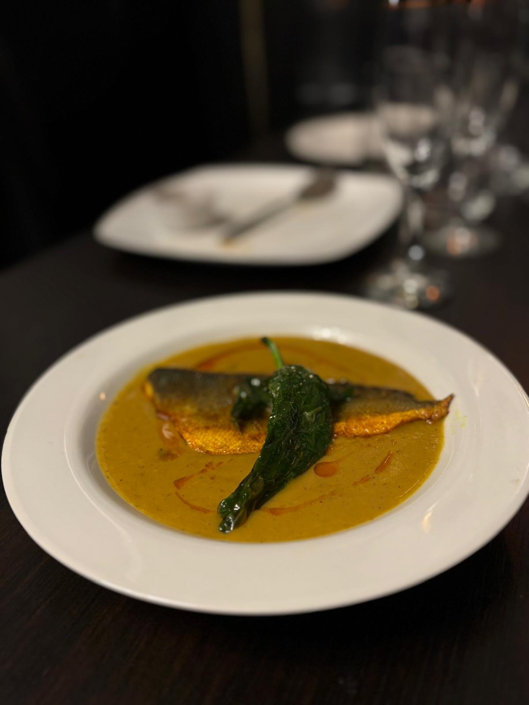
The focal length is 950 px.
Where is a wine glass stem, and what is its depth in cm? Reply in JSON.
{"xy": [411, 227], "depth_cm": 70.0}
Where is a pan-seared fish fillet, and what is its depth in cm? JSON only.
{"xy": [218, 399], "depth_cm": 52.8}
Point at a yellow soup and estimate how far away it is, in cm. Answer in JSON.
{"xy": [212, 479], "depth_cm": 47.3}
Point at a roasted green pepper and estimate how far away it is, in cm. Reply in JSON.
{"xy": [283, 438], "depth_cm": 48.0}
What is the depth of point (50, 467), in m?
0.470
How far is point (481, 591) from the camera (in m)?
0.439
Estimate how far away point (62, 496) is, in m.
0.453
